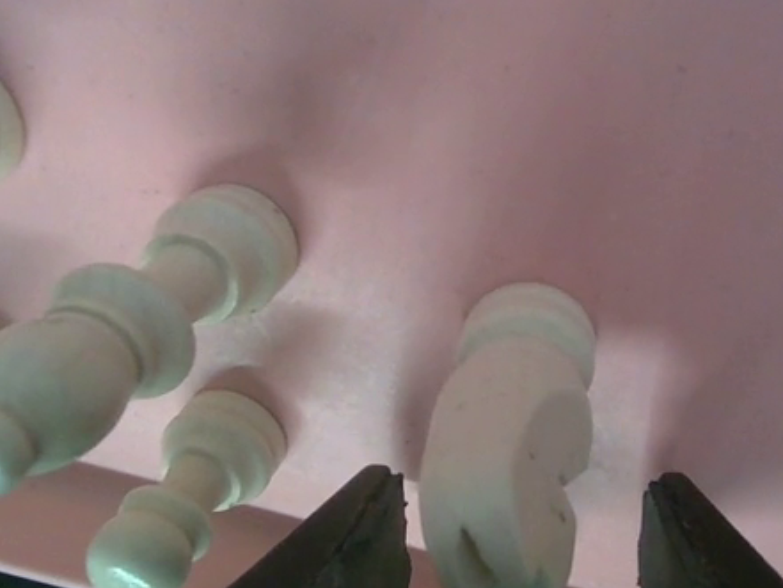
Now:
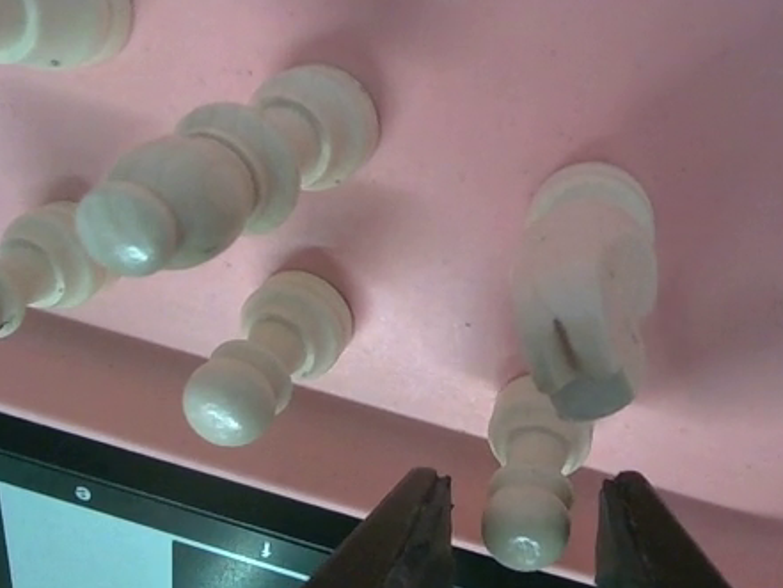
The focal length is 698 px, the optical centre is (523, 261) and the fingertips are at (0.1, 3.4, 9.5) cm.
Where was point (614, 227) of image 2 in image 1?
[539, 384]
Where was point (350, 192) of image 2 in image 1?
[271, 314]
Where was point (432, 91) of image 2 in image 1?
[353, 210]
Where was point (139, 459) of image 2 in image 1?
out of view
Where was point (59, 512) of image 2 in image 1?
out of view
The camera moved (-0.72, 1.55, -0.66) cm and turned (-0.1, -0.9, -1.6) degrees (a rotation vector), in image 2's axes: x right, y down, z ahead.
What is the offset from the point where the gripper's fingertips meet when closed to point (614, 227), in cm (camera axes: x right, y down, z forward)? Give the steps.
In image 1: (539, 384)
Lens distortion: small
Without the rotation = (539, 384) rotated by (0.1, 0.9, 1.6) degrees = (547, 383)
Disparity in y = 383 - 227 = 156 px
Pixels from centre = 383 - 261 = 122 px
Depth = (focal length · move down - pixels from centre · move ahead) / disparity = (698 · 1.55 - 122 · (-0.66)) / 156 = (1081.9 - (-80.52)) / 156 = 1162.42 / 156 = 7.5 cm
Right of the camera = (x - centre x) · depth / focal length = (614 - 523) · 7.5 / 698 = 1.0 cm
Down from the camera = (y - centre y) · depth / focal length = (227 - 261) · 7.5 / 698 = -0.4 cm
From the fingertips = (right, down, depth) - fingertips = (1.0, -0.4, 7.5) - (0.1, 3.4, 9.5) = (0.9, -3.8, -2.0) cm
Between the fingers? no
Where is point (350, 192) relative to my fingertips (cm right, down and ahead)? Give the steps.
In image 1: (271, 314)
Lens distortion: small
Without the rotation = (271, 314) rotated by (0.1, 0.9, 1.6) degrees = (282, 306)
Disparity in y = 306 - 192 = 114 px
Pixels from centre = 306 - 261 = 45 px
Depth = (focal length · move down - pixels from centre · move ahead) / disparity = (698 · 1.55 - 45 · (-0.66)) / 114 = (1081.9 - (-29.7)) / 114 = 1111.6 / 114 = 9.8 cm
Right of the camera = (x - centre x) · depth / focal length = (350 - 523) · 9.8 / 698 = -2.4 cm
Down from the camera = (y - centre y) · depth / focal length = (192 - 261) · 9.8 / 698 = -1.0 cm
From the fingertips = (right, down, depth) - fingertips = (-2.4, -1.0, 9.8) - (0.1, 3.4, 9.5) = (-2.5, -4.4, 0.3) cm
Between the fingers? no
